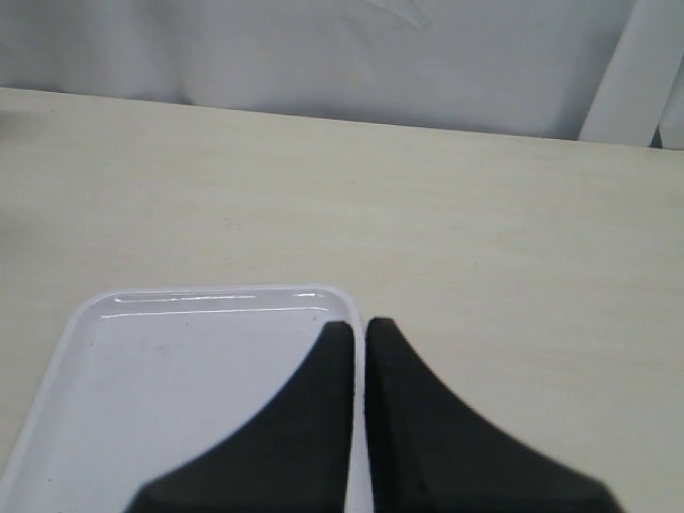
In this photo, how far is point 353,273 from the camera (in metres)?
0.434

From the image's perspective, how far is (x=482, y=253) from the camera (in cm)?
46.7

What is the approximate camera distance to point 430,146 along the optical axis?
64.1cm

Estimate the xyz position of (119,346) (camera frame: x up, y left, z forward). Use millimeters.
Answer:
(-75, 150, 358)

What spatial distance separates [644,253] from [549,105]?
24.2 centimetres

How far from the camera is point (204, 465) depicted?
0.199 ft

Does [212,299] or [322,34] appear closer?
[212,299]

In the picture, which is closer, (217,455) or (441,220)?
(217,455)

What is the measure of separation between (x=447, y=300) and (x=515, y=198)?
190 millimetres

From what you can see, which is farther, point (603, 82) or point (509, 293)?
point (603, 82)

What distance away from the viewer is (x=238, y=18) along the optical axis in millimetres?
624

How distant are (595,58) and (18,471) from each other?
0.649 meters

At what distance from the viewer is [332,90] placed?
0.679 metres

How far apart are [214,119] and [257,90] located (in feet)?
0.224

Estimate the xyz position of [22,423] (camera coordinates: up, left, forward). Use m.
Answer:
(-0.108, 0.183, 0.305)

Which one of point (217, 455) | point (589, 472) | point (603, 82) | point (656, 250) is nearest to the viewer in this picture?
point (217, 455)

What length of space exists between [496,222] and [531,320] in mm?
132

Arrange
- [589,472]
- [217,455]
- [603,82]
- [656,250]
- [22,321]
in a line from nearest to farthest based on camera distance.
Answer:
1. [217,455]
2. [589,472]
3. [22,321]
4. [656,250]
5. [603,82]

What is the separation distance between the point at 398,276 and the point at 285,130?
0.960 ft

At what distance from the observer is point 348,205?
518 mm

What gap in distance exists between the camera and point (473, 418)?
75mm

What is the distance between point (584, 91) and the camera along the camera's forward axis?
630 millimetres

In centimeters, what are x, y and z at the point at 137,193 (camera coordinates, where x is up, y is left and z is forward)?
(4.0, 19.7, 51.1)
